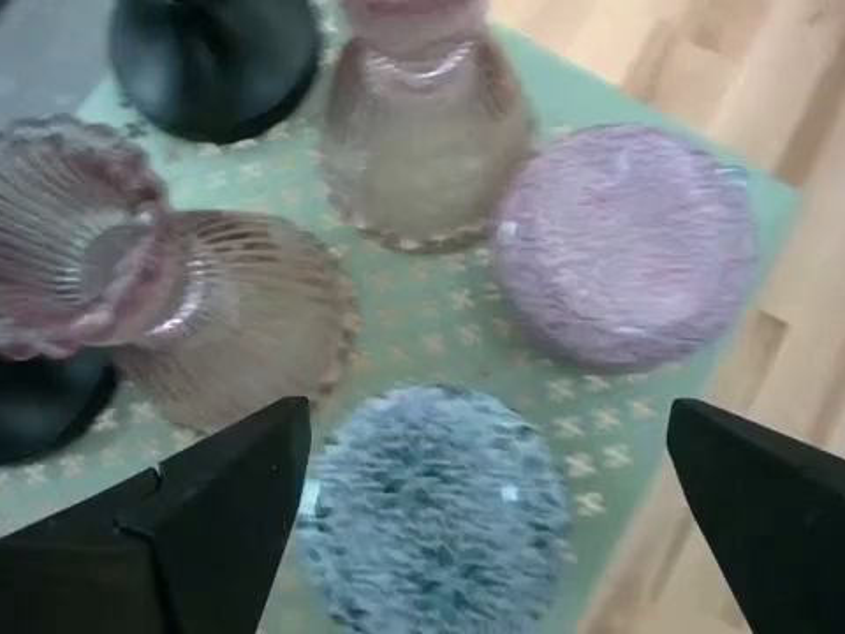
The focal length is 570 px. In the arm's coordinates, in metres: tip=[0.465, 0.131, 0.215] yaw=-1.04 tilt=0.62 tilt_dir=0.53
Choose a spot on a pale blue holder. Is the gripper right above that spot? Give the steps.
Pale blue holder: at (437, 508)
Where the gripper would land: (486, 430)
Gap right in the picture ≈ -0.010 m
Gap up in the picture ≈ -0.017 m
Picture right, in the arm's axes = (cos(yaw), sin(yaw)) = (cos(-1.04), sin(-1.04)) = (0.506, -0.862)
Picture up, in the arm's axes = (-sin(yaw), cos(yaw)) = (0.862, 0.506)
Move = gap right × picture right + gap up × picture up = -0.010 × (0.506, -0.862) + (-0.017) × (0.862, 0.506) = (-0.020, 0.000) m
Goal = tip + move = (0.465, 0.131) + (-0.020, 0.000) = (0.445, 0.131) m
Length of the move = √((-0.020)² + 0.000²) = 0.02000 m
Lined up (within 0.02 m)? 0.02000 ≥ 0.02, so no
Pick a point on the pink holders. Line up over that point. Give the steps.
Pink holders: at (627, 243)
Where the gripper would land: (486, 430)
Gap right in the picture ≈ 0.035 m
Gap up in the picture ≈ 0.043 m
Picture right, in the arm's axes = (cos(yaw), sin(yaw)) = (cos(-1.04), sin(-1.04)) = (0.506, -0.862)
Picture up, in the arm's axes = (-sin(yaw), cos(yaw)) = (0.862, 0.506)
Move = gap right × picture right + gap up × picture up = 0.035 × (0.506, -0.862) + 0.043 × (0.862, 0.506) = (0.055, -0.008) m
Goal = tip + move = (0.465, 0.131) + (0.055, -0.008) = (0.520, 0.123) m
Length of the move = √(0.055² + (-0.008)²) = 0.056 m
Lined up before the move (within 0.02 m)? 0.056 ≥ 0.02, so no
